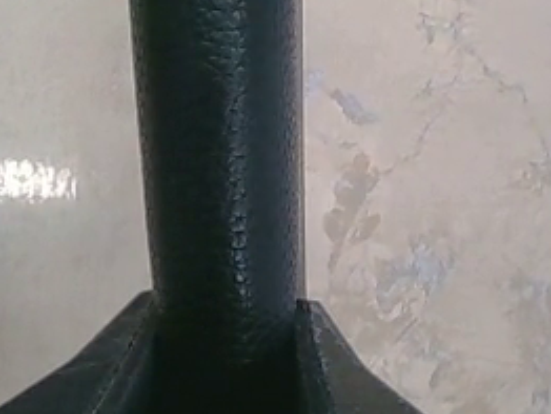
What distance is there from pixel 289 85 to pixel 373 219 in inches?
15.33

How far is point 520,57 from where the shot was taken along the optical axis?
0.609m

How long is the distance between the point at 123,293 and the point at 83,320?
24 millimetres

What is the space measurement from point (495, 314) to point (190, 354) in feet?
1.631

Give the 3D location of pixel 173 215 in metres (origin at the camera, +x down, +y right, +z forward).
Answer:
(0.001, -0.015, 0.121)

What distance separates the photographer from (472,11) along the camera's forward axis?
22.45 inches

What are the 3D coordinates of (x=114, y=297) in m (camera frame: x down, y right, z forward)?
(0.043, -0.077, 0.392)

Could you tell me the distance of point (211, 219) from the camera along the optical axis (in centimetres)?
12.0

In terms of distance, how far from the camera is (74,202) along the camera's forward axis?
379mm

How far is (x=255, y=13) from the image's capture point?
11.4 centimetres

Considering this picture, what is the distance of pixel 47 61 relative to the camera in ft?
1.212

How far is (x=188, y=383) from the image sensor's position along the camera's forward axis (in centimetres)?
12.7

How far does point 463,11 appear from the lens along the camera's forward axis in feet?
1.853

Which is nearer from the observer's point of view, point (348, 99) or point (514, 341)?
point (348, 99)

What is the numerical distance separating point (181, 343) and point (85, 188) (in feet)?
0.879

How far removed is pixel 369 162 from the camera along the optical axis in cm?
50.4

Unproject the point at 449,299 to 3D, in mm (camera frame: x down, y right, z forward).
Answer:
(62, 117, 555)

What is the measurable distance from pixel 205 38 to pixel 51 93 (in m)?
0.275

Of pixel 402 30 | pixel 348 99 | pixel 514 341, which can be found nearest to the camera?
pixel 348 99

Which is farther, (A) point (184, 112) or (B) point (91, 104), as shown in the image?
(B) point (91, 104)

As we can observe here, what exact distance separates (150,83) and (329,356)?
0.046 m

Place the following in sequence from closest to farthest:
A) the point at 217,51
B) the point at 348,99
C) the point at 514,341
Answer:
the point at 217,51
the point at 348,99
the point at 514,341

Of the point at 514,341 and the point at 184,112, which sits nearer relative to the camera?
the point at 184,112
